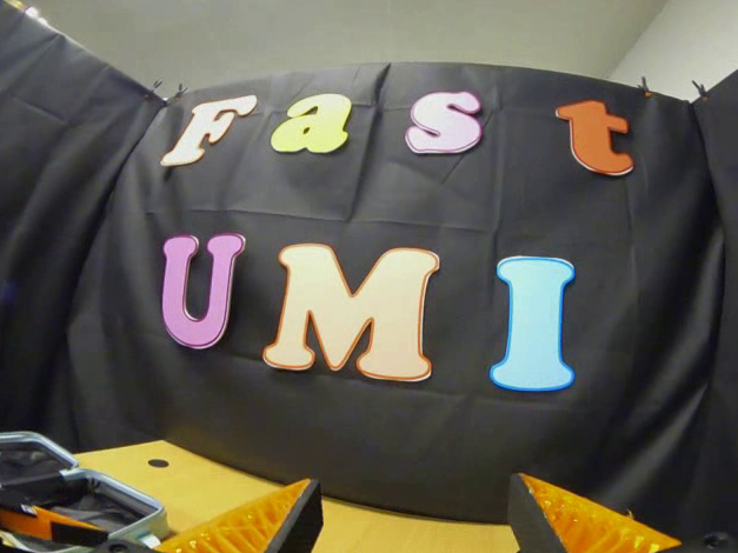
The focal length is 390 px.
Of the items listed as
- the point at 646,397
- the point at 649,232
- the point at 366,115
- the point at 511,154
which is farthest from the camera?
the point at 366,115

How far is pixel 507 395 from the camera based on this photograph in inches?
25.67

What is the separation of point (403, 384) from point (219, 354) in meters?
0.434

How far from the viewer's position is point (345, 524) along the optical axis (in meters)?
0.574

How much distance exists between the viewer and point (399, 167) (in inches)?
33.99

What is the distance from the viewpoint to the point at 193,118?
3.678 feet

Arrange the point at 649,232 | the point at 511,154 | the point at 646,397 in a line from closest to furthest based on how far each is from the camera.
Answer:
the point at 646,397
the point at 649,232
the point at 511,154

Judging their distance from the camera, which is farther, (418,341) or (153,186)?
(153,186)

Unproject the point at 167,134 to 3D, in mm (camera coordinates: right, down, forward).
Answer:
(-730, -587, 1123)

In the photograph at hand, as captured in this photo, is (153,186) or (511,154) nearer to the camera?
(511,154)

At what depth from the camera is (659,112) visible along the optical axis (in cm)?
74.3

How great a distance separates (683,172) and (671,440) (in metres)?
0.751

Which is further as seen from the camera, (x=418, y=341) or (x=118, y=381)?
(x=118, y=381)

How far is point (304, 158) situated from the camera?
93.6 centimetres

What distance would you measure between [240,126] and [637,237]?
1.134 m

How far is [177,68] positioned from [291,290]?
2756 millimetres

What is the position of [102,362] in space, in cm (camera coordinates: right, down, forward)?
(-82.4, 26.3, 91.0)

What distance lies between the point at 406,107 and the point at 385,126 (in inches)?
3.65

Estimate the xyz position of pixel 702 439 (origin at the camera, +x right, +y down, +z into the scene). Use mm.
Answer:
(704, 379, 491)

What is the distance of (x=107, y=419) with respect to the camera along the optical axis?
2.868 ft

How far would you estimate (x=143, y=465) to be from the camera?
26.09 inches

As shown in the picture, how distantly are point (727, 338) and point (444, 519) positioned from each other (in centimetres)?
76.0

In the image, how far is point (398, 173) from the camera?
2.817 ft
